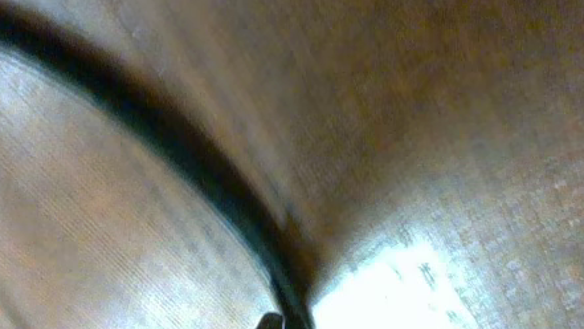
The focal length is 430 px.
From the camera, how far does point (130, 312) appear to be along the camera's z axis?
0.411 feet

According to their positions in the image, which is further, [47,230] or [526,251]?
[47,230]

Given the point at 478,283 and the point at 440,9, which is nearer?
the point at 440,9

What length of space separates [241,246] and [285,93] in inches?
1.54

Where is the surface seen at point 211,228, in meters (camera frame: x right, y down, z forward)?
(-0.018, 0.014, 0.096)

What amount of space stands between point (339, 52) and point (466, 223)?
0.127ft

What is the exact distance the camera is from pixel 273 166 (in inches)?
3.28

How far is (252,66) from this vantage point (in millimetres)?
74

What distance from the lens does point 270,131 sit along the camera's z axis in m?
0.080

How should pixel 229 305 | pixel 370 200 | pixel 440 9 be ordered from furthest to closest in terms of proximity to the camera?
1. pixel 229 305
2. pixel 370 200
3. pixel 440 9

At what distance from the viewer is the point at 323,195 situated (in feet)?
0.274

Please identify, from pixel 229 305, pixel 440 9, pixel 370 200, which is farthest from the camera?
pixel 229 305

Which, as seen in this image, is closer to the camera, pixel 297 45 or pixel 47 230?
pixel 297 45

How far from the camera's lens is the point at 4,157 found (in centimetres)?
10.5

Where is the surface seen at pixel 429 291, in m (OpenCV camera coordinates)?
(0.029, 0.026, 0.089)

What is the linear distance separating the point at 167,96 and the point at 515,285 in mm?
76

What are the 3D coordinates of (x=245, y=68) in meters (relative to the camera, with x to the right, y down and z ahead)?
(-0.008, -0.016, 0.074)

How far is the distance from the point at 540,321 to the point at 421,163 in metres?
0.044

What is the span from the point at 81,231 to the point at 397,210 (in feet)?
0.271

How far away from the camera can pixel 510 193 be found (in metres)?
0.073

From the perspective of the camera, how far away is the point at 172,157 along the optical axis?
3.48 inches

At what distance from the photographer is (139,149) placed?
0.090m
